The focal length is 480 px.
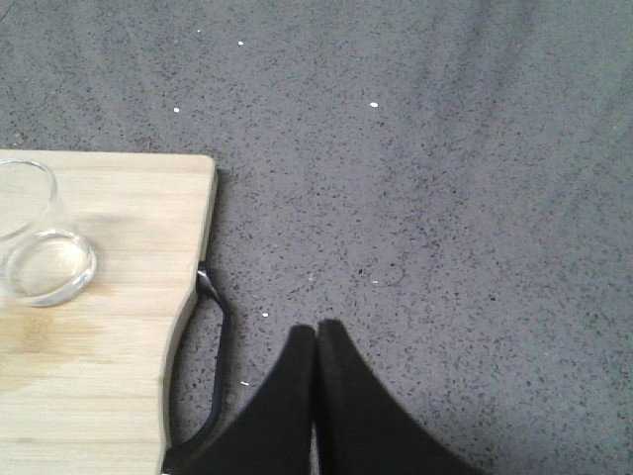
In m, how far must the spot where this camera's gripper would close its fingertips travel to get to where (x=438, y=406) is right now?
0.148

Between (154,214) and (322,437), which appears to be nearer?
(322,437)

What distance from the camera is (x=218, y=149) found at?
0.346m

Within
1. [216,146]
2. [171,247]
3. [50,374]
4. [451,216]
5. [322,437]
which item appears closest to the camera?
[322,437]

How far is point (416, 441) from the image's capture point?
68 mm

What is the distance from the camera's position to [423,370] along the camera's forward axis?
0.826 ft

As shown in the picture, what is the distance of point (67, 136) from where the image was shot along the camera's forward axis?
34.9cm

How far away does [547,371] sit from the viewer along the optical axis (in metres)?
0.254

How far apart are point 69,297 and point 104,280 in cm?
1.8

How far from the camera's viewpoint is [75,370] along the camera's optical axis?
0.741ft

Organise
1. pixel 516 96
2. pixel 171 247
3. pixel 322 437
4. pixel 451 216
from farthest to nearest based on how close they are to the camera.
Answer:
pixel 516 96, pixel 451 216, pixel 171 247, pixel 322 437

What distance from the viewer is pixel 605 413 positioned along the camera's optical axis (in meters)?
0.242

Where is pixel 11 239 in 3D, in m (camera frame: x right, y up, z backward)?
(-0.140, -0.006, -0.222)

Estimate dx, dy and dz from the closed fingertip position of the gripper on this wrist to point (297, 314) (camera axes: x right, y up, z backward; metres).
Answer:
(-0.013, -0.017, -0.152)

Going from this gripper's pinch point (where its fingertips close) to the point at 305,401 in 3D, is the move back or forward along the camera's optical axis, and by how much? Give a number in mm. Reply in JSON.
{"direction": "back", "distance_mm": 38}

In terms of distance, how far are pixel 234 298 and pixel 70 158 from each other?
0.143 m

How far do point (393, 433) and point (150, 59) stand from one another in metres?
0.409

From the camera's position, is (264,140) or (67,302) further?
(264,140)

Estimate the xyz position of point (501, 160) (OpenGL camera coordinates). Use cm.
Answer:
(13.1, 4.8, -35.1)

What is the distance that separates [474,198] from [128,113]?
26.0cm

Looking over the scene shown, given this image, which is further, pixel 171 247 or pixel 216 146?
pixel 216 146

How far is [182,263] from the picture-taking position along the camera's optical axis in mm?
264

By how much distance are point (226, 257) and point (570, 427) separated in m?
0.202

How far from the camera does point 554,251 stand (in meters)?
0.302

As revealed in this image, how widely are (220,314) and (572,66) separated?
0.371 meters

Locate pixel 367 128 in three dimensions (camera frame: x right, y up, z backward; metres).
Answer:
(0.036, 0.075, -0.368)

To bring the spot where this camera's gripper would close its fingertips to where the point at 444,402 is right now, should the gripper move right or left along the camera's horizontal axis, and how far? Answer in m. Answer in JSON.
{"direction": "right", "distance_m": 0.061}
